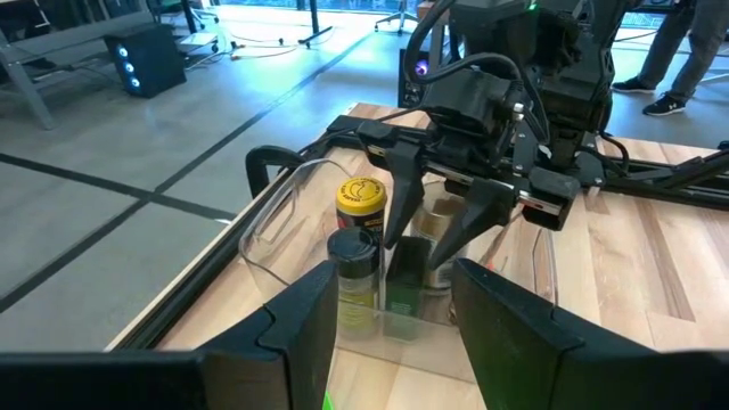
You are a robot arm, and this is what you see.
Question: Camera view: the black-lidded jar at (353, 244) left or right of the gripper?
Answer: left

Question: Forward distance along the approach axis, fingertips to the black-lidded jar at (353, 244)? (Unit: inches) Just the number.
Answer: 7.1

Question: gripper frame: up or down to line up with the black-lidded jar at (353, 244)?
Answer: down

